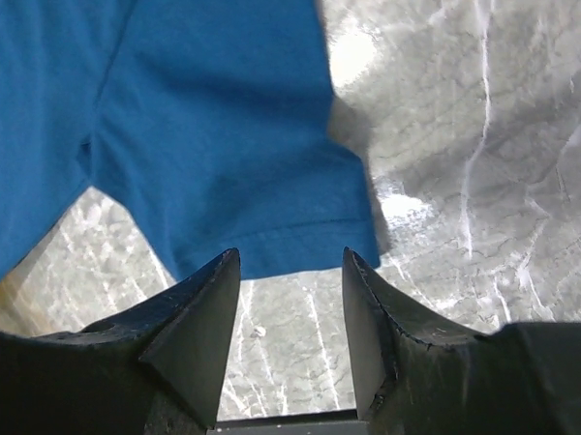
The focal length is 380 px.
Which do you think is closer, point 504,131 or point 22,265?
point 504,131

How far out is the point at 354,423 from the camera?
0.25m

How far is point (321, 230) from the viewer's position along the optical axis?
20.0 centimetres

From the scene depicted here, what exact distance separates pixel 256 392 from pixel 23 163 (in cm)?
26.4

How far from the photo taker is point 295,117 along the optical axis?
0.18 meters

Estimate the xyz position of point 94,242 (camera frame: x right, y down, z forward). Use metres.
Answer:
(-0.161, 0.020, 0.316)

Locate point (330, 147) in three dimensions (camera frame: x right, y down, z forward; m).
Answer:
(0.019, -0.033, 0.176)

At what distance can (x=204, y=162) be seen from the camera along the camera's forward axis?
0.21 meters

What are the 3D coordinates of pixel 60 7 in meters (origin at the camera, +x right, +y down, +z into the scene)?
(-0.135, -0.124, 0.224)

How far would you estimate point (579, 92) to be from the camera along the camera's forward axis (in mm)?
127

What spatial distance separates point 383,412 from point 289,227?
14.1cm

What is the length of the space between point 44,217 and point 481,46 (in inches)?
13.95

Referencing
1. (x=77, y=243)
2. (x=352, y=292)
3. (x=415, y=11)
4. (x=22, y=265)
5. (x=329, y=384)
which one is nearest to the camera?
(x=352, y=292)

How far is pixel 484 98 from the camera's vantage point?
14.2cm

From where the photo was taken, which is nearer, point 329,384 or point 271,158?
point 271,158

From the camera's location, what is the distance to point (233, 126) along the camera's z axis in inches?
7.63

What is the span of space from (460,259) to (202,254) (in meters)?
0.15

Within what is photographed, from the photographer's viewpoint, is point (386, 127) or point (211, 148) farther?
point (211, 148)

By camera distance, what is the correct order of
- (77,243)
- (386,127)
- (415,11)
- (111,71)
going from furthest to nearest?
(77,243) → (111,71) → (386,127) → (415,11)

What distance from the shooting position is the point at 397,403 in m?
0.07

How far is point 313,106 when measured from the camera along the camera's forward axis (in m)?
0.17

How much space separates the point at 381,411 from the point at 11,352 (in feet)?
0.21

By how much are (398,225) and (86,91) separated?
20.8cm
